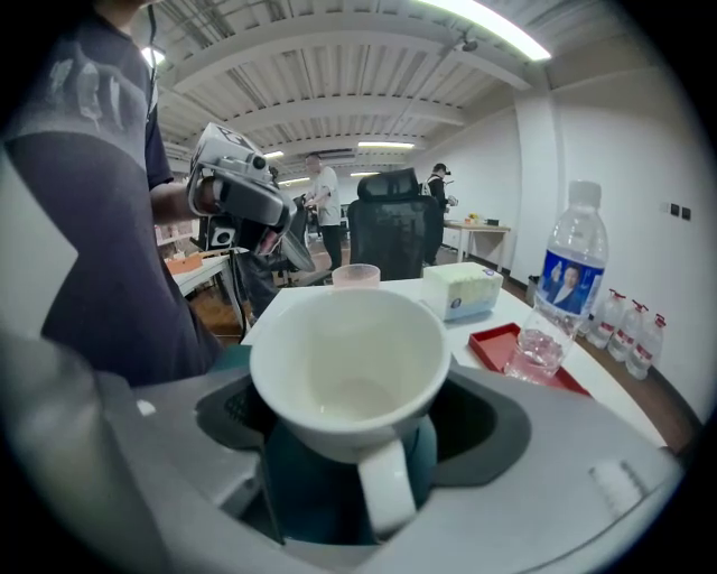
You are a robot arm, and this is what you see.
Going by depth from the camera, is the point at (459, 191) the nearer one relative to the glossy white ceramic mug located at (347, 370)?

Nope.

